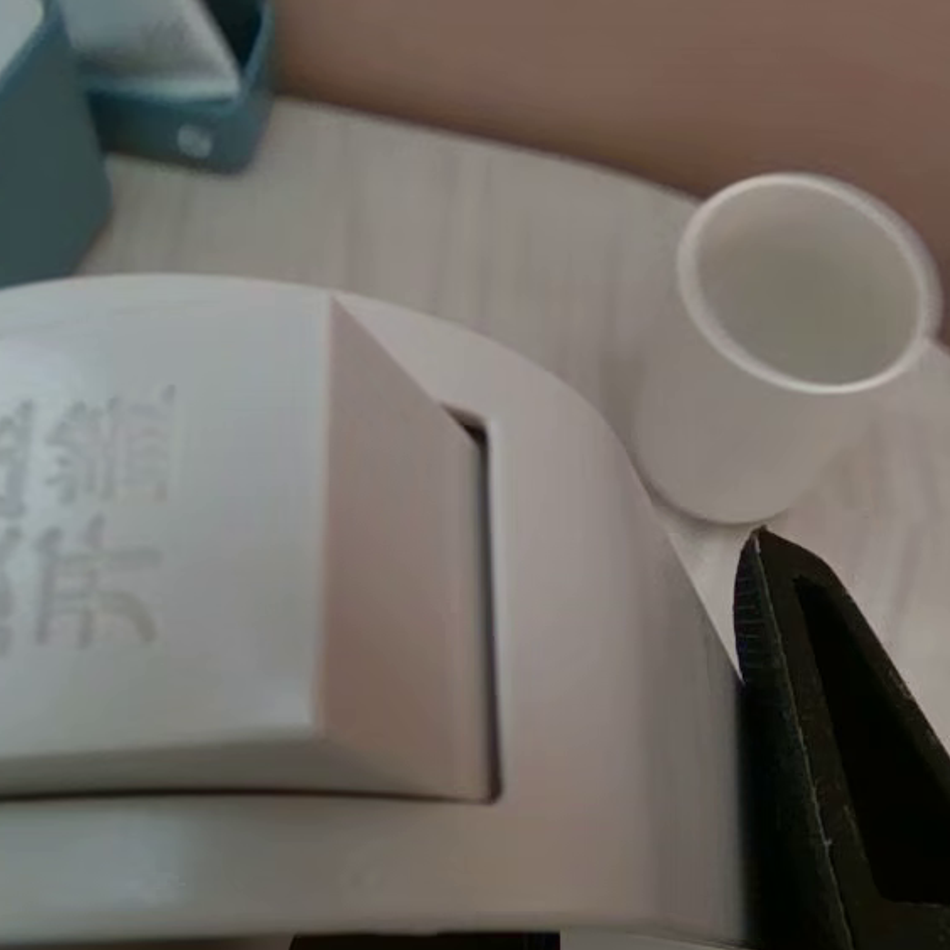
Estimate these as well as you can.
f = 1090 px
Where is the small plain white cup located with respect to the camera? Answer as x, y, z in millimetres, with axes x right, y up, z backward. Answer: [78, 88, -343]
